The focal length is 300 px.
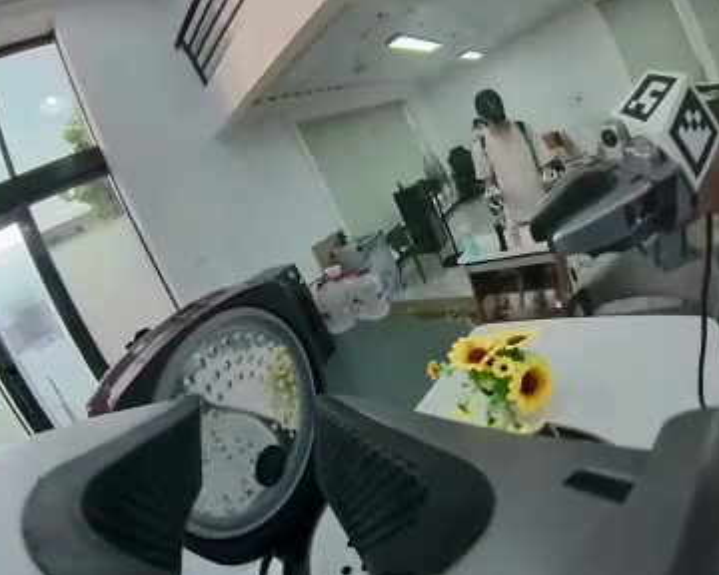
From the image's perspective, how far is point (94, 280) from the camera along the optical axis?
6.769ft

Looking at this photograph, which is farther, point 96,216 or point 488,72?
point 488,72

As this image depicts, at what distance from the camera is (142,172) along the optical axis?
2210mm

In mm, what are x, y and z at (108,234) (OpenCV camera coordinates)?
(-2333, -472, 2160)

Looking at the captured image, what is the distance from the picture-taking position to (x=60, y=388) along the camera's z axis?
1.784 meters

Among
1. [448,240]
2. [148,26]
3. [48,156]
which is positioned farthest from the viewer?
[448,240]

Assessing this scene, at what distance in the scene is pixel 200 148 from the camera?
264.5cm

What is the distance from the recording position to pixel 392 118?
17.395ft

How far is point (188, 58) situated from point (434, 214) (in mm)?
3940

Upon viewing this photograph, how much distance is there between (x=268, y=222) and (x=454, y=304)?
2113mm

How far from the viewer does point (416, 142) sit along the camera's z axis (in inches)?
228.68

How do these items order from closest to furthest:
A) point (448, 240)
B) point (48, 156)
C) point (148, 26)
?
point (48, 156), point (148, 26), point (448, 240)

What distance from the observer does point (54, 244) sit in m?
1.778

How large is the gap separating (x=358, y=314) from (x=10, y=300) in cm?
334.2

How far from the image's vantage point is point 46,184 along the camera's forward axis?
1.661 m

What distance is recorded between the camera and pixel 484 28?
12.647 ft

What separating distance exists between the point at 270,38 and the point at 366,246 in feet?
7.977

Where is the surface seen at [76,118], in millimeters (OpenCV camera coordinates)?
(-2729, -1722, 1843)

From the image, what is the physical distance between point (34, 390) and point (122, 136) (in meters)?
2.604

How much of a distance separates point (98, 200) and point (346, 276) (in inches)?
104.80

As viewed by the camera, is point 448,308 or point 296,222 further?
point 296,222

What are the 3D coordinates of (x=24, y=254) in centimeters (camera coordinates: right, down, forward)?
(-284.9, -21.4, 155.9)

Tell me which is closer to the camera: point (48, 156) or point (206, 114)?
point (48, 156)
